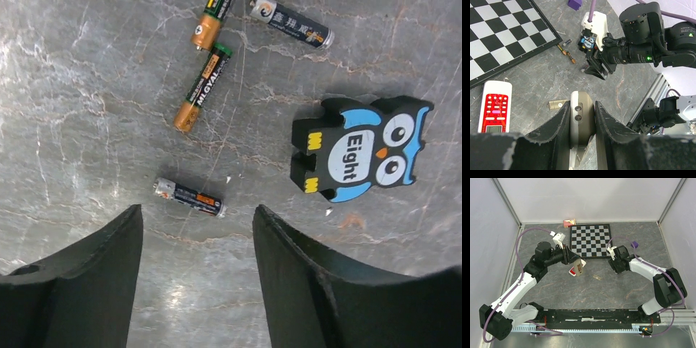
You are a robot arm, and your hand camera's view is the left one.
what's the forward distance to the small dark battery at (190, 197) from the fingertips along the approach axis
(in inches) 0.6in
